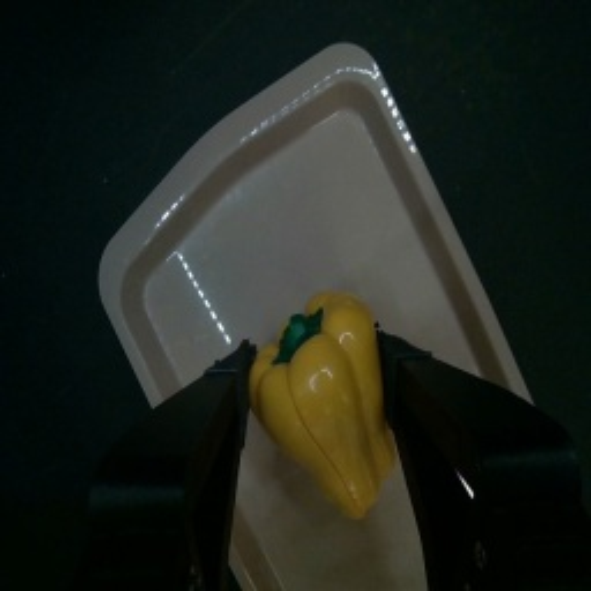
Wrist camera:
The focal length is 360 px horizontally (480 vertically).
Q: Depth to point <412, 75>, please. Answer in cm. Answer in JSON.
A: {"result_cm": 16.8}
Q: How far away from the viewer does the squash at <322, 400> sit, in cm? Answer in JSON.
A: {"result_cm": 11.2}
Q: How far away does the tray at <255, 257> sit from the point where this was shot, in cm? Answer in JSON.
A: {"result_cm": 17.4}
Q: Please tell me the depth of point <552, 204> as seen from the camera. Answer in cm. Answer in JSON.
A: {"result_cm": 16.8}
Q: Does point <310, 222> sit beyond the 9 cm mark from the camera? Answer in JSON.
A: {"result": true}
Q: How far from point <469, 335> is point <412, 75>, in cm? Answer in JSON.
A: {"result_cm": 9.6}
